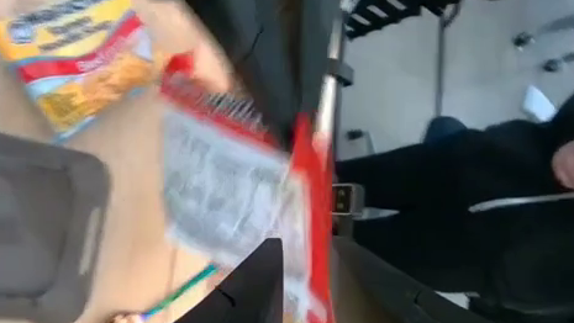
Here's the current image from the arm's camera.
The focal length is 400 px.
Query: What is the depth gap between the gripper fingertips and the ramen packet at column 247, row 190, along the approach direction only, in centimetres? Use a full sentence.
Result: Along the gripper's pointing direction, the ramen packet at column 247, row 190 lies ahead of the fingertips by 4 centimetres.
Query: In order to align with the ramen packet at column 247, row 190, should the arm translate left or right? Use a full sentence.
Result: Aligning the TCP with the ramen packet at column 247, row 190 requires a shift to the left.
